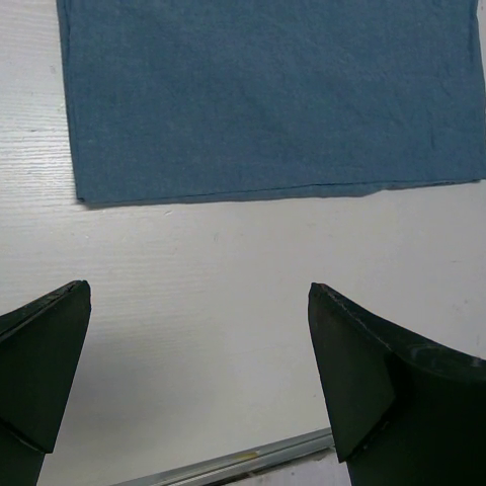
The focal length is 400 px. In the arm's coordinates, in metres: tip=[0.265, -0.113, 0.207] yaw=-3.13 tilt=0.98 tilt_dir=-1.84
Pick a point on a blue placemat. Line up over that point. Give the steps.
Blue placemat: pixel (201, 100)
Going straight down, the gripper lands at: (116, 275)
Offset right in the picture ≈ 0.072 m
Offset up in the picture ≈ 0.154 m
Picture right, in the arm's axes = (cos(yaw), sin(yaw)) = (cos(-3.13), sin(-3.13)) = (-1.000, -0.012)
Picture up, in the arm's axes = (-sin(yaw), cos(yaw)) = (0.012, -1.000)
Move = offset right × picture right + offset up × picture up = 0.072 × (-1.000, -0.012) + 0.154 × (0.012, -1.000) = (-0.070, -0.155) m
New position = tip + move = (0.265, -0.113) + (-0.070, -0.155) = (0.195, -0.268) m
Length of the move = √((-0.070)² + (-0.155)²) = 0.170 m
Lined up already (within 0.02 m)? 0.170 ≥ 0.02, so no
